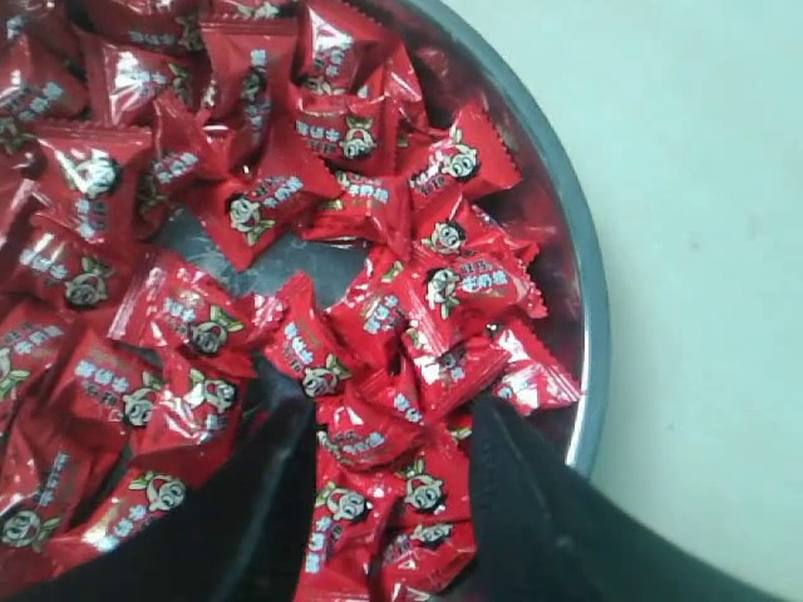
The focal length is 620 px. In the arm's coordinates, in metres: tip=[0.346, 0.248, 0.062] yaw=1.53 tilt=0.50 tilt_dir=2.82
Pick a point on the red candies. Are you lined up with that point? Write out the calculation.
Red candies: pixel (375, 314)
Where the gripper would land: (364, 411)
Error right in the picture ≈ 0.005 m
Error up in the picture ≈ 0.028 m
Picture right, in the arm's axes = (cos(yaw), sin(yaw)) = (cos(1.53), sin(1.53)) = (0.041, 0.999)
Picture up, in the arm's axes = (-sin(yaw), cos(yaw)) = (-0.999, 0.041)
Move = error right * picture right + error up * picture up = 0.005 * (0.041, 0.999) + 0.028 * (-0.999, 0.041) = (-0.028, 0.006) m
New position = tip + move = (0.346, 0.248) + (-0.028, 0.006) = (0.318, 0.254) m
Length of the move = sqrt((-0.028)^2 + 0.006^2) = 0.029 m
Lined up (within 0.02 m)? 0.029 >= 0.02, so no
